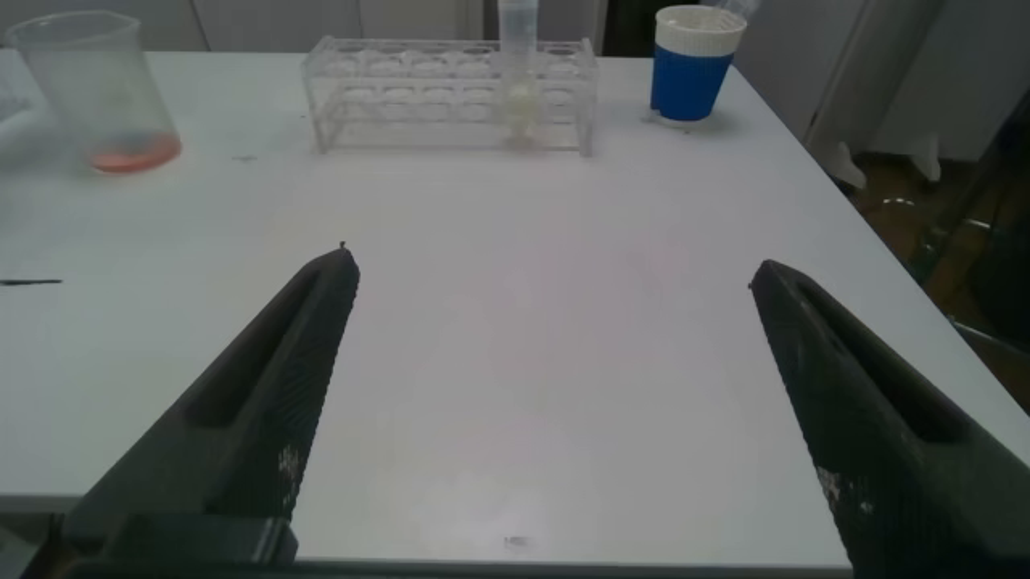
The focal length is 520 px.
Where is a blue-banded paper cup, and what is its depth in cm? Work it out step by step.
Pixel: (699, 32)
Edge pixels: (653, 63), (725, 69)
Size in the image = √((725 - 653)² + (69 - 63)²) = 72 px
Real size ≈ 6.2 cm
Distance = focal length × real size / size in the image = 520 × 6.2 / 72 = 44.8 cm
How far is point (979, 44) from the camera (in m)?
1.528
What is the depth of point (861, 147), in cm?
176.0
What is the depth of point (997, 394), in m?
0.273
